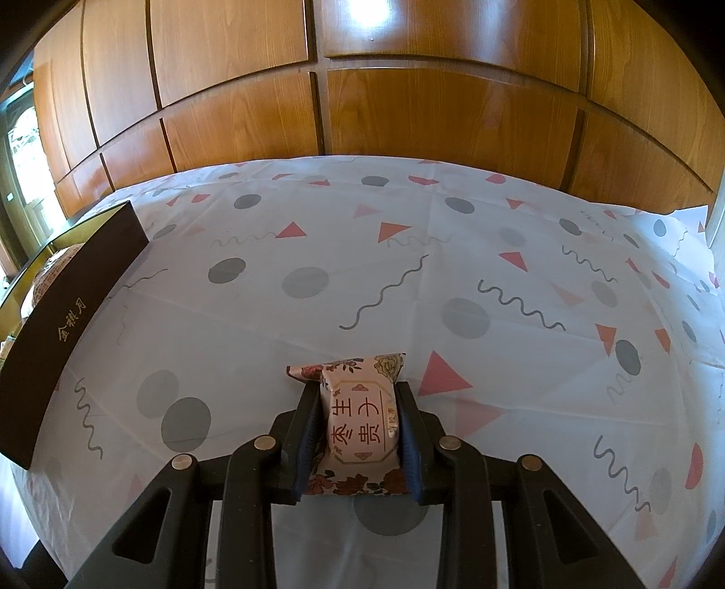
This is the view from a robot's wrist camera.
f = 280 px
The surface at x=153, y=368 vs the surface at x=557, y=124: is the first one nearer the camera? Yes.
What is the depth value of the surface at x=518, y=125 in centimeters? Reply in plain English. Roughly 26.6 cm from the viewpoint.
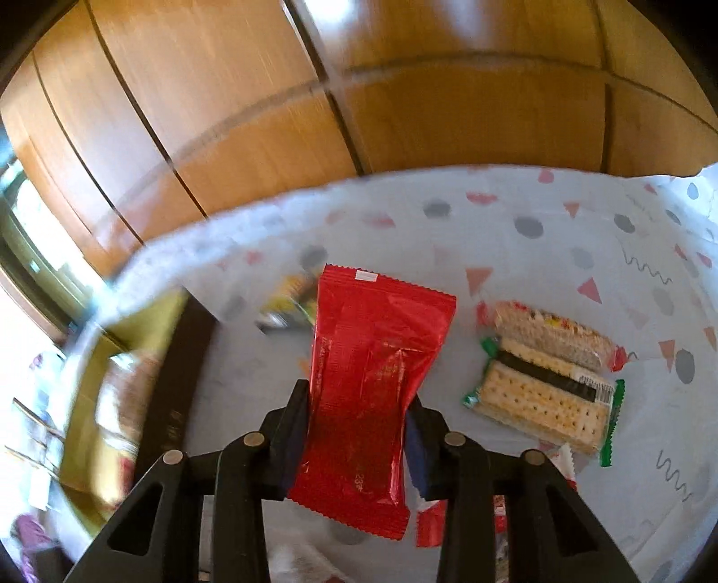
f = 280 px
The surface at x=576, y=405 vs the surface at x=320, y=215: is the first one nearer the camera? Yes.
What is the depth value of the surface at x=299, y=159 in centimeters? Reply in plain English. Roughly 38.3 cm from the viewpoint.
